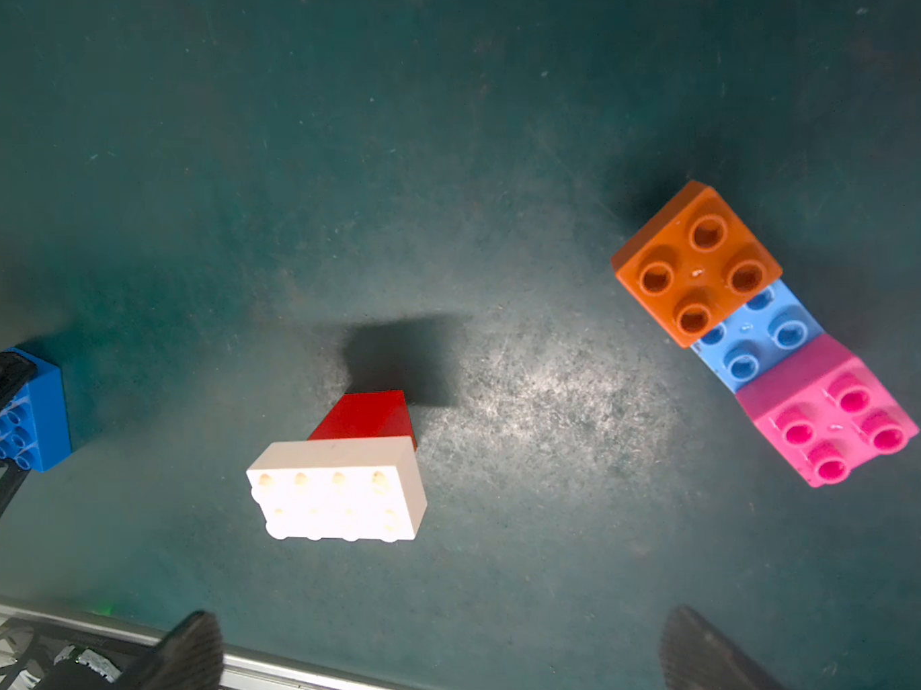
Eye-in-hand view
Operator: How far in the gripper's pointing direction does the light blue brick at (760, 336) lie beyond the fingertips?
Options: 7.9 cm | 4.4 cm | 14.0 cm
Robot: 7.9 cm
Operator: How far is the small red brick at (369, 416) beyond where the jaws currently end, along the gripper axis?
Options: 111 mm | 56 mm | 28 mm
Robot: 111 mm
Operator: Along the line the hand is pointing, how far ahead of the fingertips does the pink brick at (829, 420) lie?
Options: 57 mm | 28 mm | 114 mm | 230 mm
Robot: 57 mm
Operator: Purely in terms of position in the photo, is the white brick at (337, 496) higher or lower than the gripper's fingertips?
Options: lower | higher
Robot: higher
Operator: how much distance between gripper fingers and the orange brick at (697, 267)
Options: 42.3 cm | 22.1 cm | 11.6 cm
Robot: 11.6 cm
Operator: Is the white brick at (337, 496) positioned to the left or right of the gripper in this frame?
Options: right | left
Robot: left
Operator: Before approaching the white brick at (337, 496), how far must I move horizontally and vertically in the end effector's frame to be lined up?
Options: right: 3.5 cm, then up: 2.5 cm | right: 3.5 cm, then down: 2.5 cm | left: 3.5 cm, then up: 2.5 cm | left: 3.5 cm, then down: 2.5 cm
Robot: left: 3.5 cm, then down: 2.5 cm
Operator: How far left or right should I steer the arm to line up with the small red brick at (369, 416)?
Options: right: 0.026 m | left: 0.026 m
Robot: left: 0.026 m
